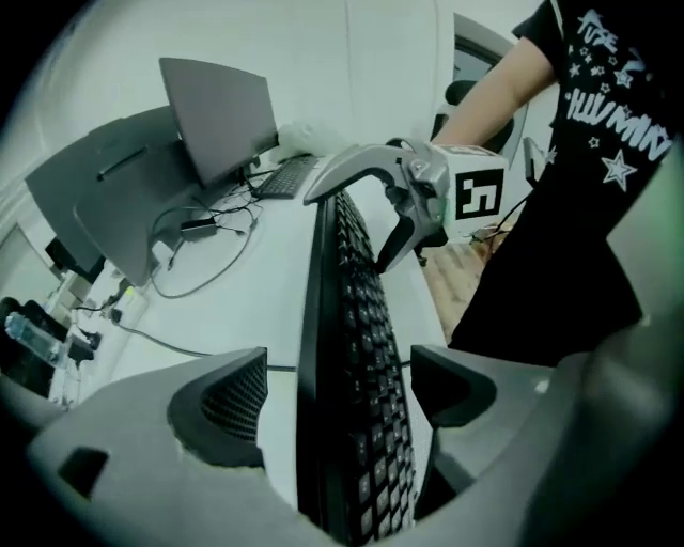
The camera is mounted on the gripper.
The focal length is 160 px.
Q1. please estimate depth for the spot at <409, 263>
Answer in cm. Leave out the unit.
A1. 27.0

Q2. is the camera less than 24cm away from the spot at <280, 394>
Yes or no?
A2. Yes.

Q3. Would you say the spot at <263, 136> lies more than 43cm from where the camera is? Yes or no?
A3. Yes.

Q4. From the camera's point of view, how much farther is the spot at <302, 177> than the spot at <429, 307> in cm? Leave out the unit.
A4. 32.1

